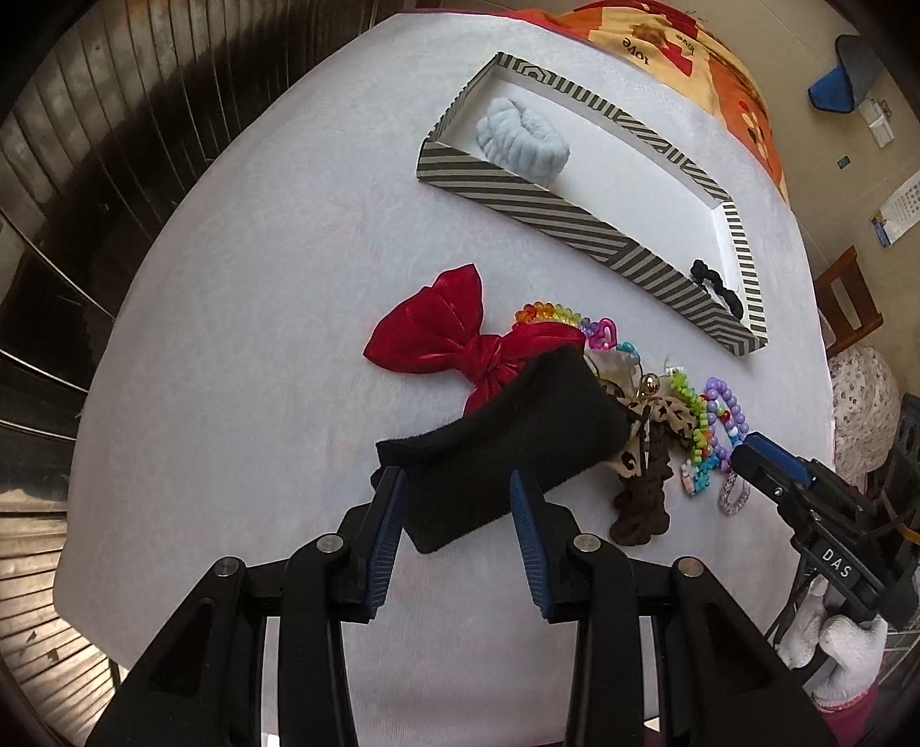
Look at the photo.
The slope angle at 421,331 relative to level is 16°.
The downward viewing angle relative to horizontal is 68°.
